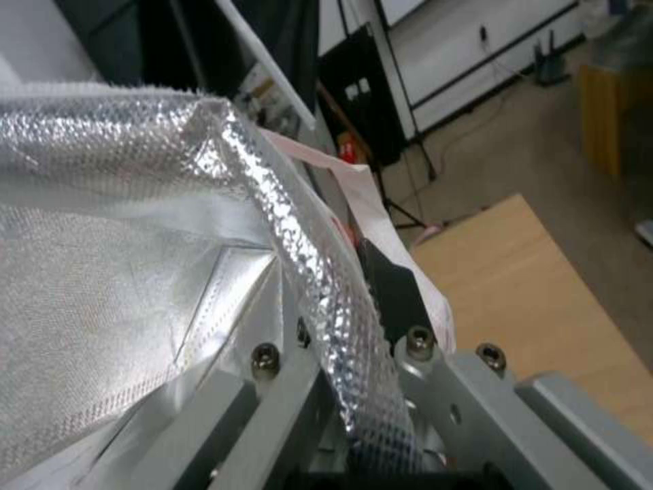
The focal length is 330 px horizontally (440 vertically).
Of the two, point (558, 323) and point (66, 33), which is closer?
point (558, 323)

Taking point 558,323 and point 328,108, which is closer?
point 558,323

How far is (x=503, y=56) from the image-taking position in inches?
98.90

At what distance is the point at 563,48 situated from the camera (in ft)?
8.172

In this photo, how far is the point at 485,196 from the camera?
1966mm

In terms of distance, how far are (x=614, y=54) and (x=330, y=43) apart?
1670 millimetres

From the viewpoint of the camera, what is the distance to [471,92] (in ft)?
8.685

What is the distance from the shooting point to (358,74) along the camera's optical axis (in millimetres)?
2550

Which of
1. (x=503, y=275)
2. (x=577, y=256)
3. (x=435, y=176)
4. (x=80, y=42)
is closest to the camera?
(x=503, y=275)

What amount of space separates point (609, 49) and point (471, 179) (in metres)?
0.860

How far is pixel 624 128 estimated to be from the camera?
1458 mm

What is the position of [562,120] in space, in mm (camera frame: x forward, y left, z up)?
(2036, -1472, 593)

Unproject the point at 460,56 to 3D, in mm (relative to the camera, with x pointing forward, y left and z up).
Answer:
(2535, -1036, 1106)

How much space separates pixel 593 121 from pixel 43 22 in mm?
2134

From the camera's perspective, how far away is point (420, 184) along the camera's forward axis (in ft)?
7.880

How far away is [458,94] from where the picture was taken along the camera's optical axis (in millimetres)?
2652

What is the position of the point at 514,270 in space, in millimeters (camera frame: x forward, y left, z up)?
(610, -350, -33)

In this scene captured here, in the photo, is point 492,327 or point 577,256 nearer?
point 492,327

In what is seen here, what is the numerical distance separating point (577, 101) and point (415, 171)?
3.457ft

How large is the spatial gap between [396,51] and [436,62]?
12.62 inches

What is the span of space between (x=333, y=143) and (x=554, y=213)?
5.450ft

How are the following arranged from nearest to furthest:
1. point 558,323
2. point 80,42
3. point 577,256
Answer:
point 558,323, point 80,42, point 577,256

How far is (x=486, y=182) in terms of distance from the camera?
6.695 feet
